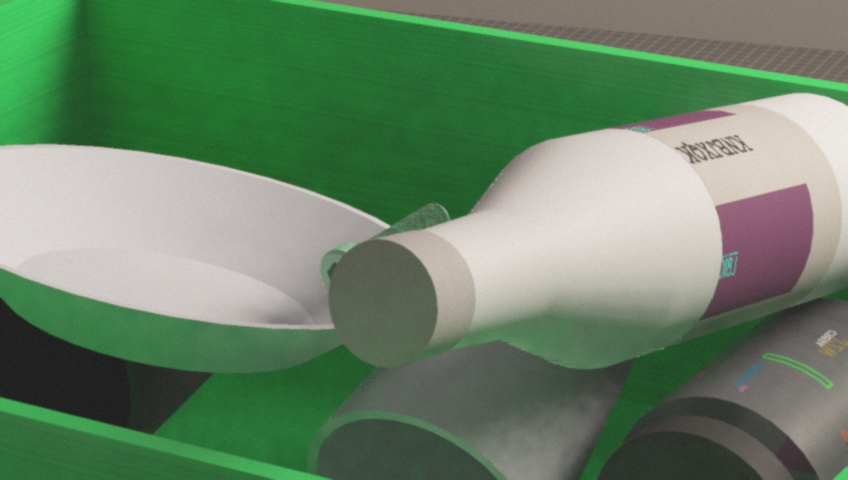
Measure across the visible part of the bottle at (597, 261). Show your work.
Real span ≈ 5.9 cm
Endpoints: (574, 135), (617, 362)
Span in the image = √((617 - 574)² + (362 - 135)²) = 231 px
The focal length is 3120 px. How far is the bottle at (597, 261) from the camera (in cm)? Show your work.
Depth = focal length × real span / span in the image = 3120 × 5.9 / 231 = 79.7 cm
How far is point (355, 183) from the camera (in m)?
1.034
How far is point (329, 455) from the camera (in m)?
0.877
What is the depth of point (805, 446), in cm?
83.9
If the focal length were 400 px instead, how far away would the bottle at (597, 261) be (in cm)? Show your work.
Depth = focal length × real span / span in the image = 400 × 5.9 / 231 = 10.2 cm
